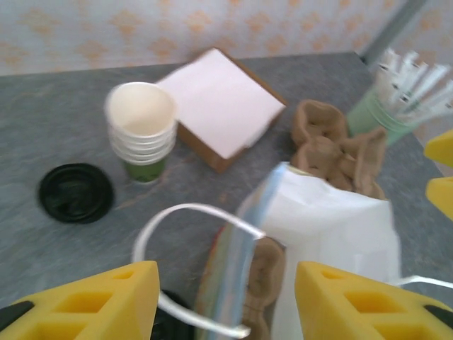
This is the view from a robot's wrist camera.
The approach-axis offset between the TCP and the brown pulp cup carrier at <266, 273> is 246 mm.
Counting only the direction the gripper points, the black lid at <76, 191> is ahead of the jaw tips by 285 mm.
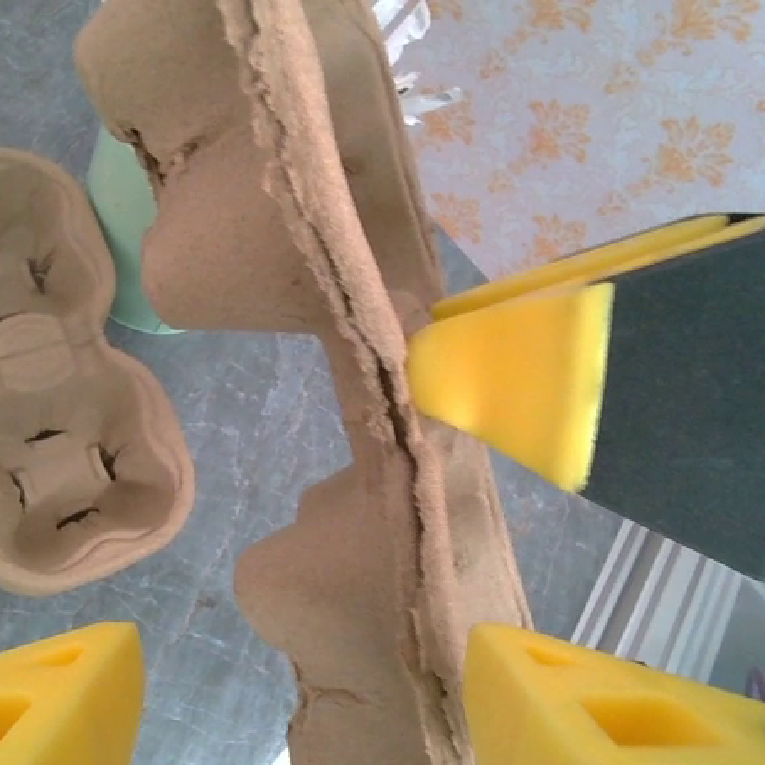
The approach-axis offset between the TCP and the brown pulp cup carrier at <63, 464> is 217 mm.
